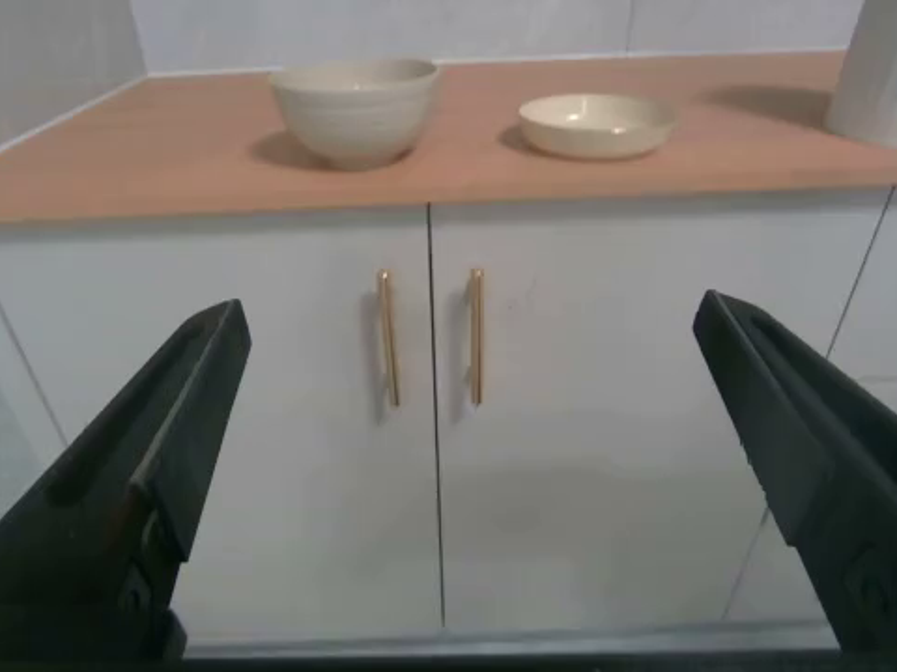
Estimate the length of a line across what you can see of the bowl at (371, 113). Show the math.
Physical span: about 11.6 cm
Opposite edges: (285, 120), (429, 110)
Span in the image = sqrt((429 - 285)^2 + (120 - 110)^2) = 144 px
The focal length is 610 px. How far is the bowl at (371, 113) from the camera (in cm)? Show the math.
Distance from the camera = focal length * physical span / span in the image = 610 * 11.6 / 144 = 49.1 cm
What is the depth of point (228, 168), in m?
0.54
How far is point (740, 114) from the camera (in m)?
0.65
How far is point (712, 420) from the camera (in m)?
0.65
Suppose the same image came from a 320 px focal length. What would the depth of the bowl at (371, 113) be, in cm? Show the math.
Distance from the camera = focal length * physical span / span in the image = 320 * 11.6 / 144 = 25.8 cm
